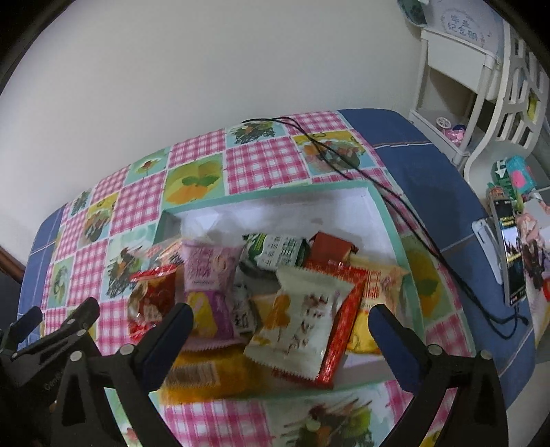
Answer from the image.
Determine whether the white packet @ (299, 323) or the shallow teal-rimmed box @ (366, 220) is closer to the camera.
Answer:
white packet
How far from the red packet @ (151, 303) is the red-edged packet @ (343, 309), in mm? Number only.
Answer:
176
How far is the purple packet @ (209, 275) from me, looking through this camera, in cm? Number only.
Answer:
16.7
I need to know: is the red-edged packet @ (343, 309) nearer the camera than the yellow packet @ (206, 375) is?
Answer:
nope
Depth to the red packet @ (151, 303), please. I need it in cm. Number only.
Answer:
16.9
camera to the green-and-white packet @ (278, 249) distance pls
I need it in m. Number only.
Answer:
0.202
